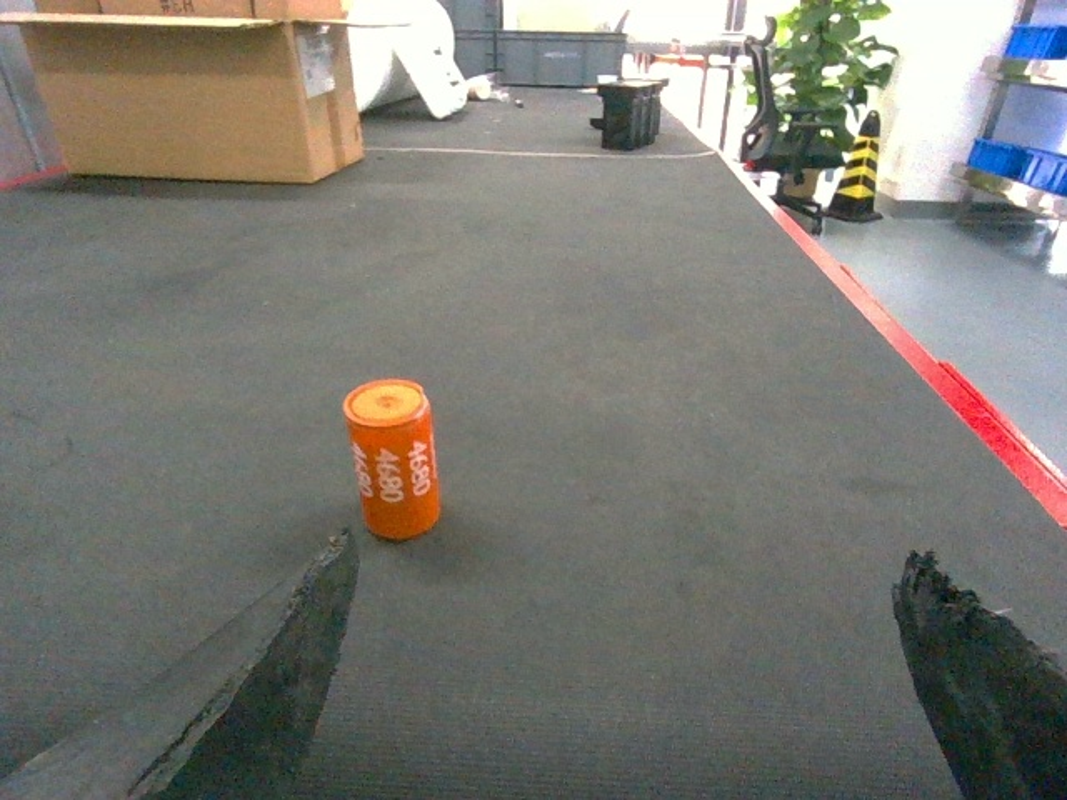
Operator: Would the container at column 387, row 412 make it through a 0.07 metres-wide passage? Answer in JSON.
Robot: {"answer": true}
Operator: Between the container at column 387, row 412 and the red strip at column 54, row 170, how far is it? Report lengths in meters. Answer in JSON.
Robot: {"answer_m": 1.304}
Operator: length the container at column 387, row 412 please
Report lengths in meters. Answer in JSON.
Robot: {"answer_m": 0.091}
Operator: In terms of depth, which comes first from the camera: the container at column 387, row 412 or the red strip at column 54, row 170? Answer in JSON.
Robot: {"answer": "container"}
